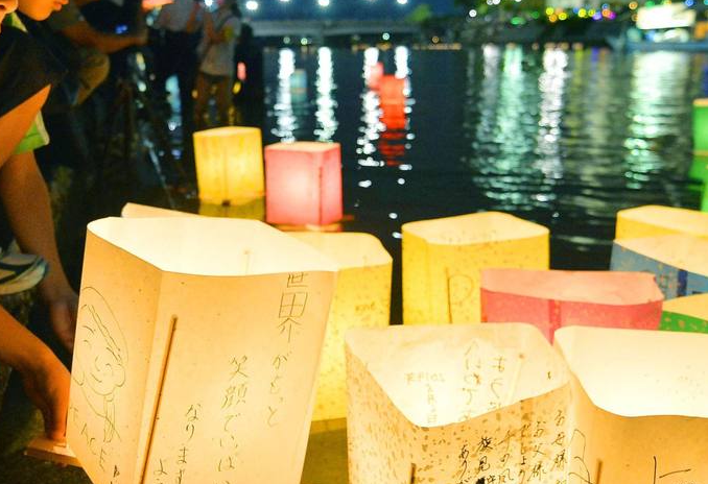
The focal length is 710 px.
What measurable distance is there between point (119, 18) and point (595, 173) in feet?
14.8

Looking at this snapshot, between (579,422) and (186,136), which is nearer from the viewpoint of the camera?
(579,422)

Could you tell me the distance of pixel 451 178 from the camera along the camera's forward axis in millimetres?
6679

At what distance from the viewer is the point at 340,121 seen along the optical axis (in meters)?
11.0

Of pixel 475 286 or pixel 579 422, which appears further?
pixel 475 286

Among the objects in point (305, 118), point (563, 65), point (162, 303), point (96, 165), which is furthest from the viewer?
point (563, 65)

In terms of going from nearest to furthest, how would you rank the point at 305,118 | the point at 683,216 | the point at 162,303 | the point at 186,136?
1. the point at 162,303
2. the point at 683,216
3. the point at 186,136
4. the point at 305,118

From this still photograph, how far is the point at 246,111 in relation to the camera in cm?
1091

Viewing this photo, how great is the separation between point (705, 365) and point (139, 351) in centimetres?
121

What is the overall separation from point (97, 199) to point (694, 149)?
237 inches

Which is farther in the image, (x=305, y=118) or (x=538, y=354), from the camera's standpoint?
(x=305, y=118)

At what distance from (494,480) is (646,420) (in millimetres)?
330

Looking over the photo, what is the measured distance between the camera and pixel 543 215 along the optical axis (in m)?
5.33

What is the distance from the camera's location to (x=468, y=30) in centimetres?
7013

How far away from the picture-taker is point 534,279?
218cm

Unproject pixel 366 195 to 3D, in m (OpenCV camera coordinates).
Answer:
(0.10, -0.40, 6.06)

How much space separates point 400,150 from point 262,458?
6.75m

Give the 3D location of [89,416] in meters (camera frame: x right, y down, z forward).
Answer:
(-0.64, 0.42, 1.69)

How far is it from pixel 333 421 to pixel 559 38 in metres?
57.9

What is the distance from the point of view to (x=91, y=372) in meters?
1.65

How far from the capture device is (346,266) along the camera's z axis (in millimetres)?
2237

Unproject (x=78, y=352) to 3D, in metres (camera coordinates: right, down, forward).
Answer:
(-0.66, 0.26, 1.69)

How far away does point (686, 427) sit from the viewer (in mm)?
1289
